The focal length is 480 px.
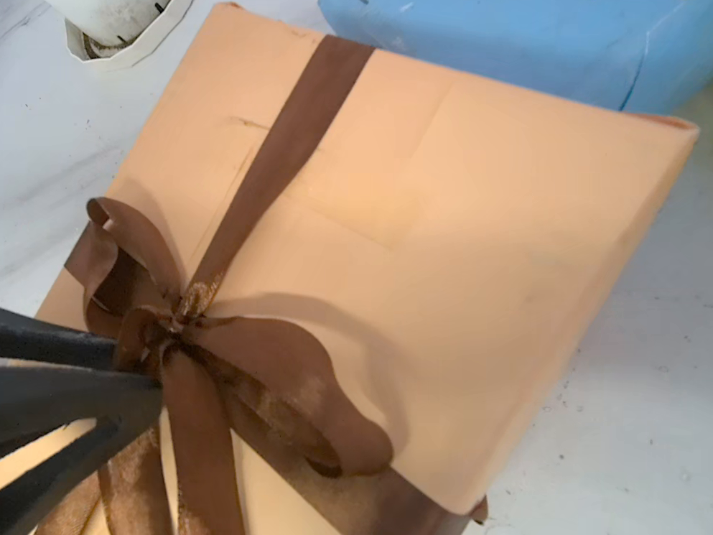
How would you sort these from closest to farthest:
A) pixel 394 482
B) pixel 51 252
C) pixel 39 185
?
pixel 394 482
pixel 51 252
pixel 39 185

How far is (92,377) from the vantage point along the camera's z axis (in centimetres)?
11.7

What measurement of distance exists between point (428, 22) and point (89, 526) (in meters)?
0.232

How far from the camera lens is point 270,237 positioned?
156 millimetres

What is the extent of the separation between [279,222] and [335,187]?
0.020 m

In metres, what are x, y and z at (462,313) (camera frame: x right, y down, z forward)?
(0.025, 0.011, 0.137)

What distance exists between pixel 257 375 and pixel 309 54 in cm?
10.7

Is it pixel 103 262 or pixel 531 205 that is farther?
pixel 103 262

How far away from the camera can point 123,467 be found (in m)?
0.139

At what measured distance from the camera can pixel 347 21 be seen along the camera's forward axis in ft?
0.831

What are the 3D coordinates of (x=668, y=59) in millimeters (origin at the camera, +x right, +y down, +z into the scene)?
(104, -67, 209)

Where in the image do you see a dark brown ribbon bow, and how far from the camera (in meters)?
(179, 352), 0.142 meters

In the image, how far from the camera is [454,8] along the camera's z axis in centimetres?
22.9

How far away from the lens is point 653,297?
0.251 metres

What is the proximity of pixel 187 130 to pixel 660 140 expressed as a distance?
0.141 metres

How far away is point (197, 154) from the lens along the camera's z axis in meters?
0.174

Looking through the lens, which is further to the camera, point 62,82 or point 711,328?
point 62,82

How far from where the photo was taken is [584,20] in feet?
0.691
